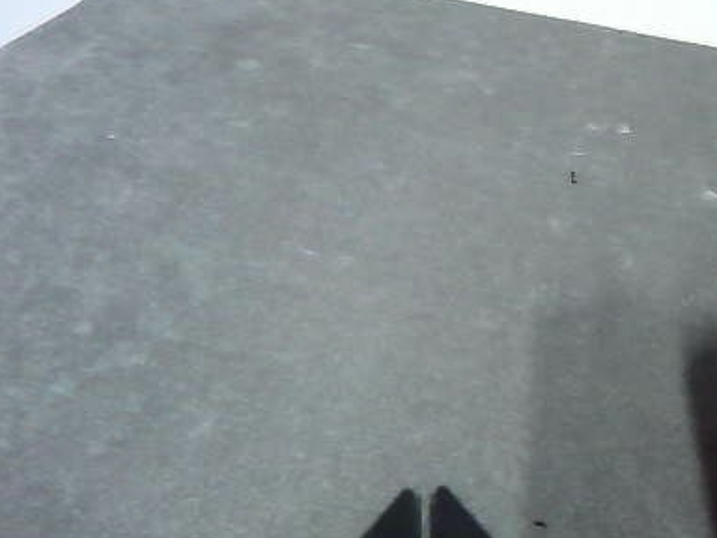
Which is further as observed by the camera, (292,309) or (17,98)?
(17,98)

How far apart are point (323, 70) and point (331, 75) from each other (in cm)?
1.1

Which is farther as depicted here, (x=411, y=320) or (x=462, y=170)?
(x=462, y=170)

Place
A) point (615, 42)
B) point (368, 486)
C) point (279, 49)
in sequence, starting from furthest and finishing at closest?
1. point (615, 42)
2. point (279, 49)
3. point (368, 486)

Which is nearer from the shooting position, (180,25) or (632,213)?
(632,213)

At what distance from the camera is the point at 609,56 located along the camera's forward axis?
654 mm

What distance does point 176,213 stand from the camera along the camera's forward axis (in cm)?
40.5

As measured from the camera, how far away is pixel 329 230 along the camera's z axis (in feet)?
1.33

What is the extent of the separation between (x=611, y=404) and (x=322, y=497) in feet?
0.40

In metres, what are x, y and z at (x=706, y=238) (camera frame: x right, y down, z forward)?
(0.182, -0.016, 0.431)

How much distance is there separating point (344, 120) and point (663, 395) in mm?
260

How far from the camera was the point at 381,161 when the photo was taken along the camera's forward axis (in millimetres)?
468

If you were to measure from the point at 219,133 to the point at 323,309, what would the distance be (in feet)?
0.54

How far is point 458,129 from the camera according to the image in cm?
51.1

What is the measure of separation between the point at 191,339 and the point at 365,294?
0.08m

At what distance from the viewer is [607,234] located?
42.6cm

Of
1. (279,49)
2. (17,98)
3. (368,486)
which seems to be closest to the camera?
(368,486)

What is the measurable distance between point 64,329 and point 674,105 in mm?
437

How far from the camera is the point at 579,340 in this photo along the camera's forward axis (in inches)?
13.78

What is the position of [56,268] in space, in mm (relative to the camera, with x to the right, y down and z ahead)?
(-122, 0, 361)

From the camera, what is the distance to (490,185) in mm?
457

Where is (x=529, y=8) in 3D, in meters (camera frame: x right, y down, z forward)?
(0.145, -0.220, 0.718)

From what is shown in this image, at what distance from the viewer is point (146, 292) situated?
1.158ft
